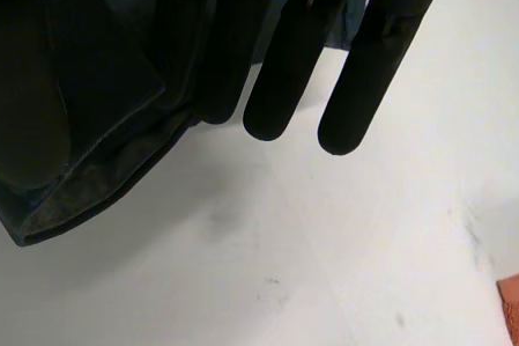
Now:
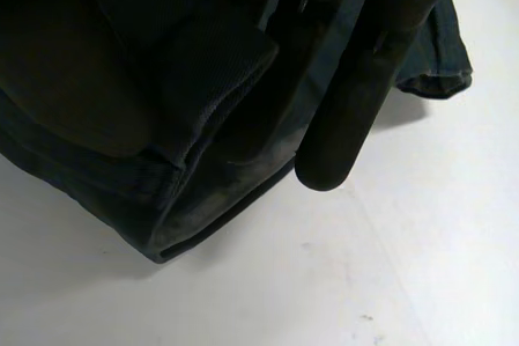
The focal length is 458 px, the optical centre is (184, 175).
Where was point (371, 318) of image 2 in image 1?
[277, 281]
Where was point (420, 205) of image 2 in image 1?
[338, 177]
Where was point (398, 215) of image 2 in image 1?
[314, 187]
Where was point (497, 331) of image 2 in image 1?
[407, 291]
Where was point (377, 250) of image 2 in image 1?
[289, 220]
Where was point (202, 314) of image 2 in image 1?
[106, 279]
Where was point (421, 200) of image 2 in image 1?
[340, 173]
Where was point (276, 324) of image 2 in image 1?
[180, 288]
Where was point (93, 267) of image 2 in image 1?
[0, 241]
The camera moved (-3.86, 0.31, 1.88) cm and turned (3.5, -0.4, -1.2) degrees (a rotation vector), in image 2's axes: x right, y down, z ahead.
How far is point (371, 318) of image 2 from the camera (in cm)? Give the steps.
In image 1: (277, 281)
Lens distortion: small
Without the rotation = (277, 281) rotated by (-3.5, 0.4, 1.2) degrees = (279, 313)
Parallax in x = 279 - 371 = -92 px
Pixels from centre = 279 - 184 = 95 px
Depth = (focal length * move right - pixels from centre * move ahead) / parallax = (458 * (-3.86) - 95 * 1.88) / (-92) = (-1767.88 - 178.6) / (-92) = -1946.48 / (-92) = 21.2 cm
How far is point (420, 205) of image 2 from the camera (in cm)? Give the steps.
In image 1: (338, 177)
Lens distortion: small
Without the rotation = (338, 177) rotated by (-3.5, 0.4, 1.2) degrees = (342, 208)
Parallax in x = 342 - 420 = -78 px
Pixels from centre = 342 - 184 = 158 px
Depth = (focal length * move right - pixels from centre * move ahead) / parallax = (458 * (-3.86) - 158 * 1.88) / (-78) = (-1767.88 - 297.04) / (-78) = -2064.92 / (-78) = 26.5 cm
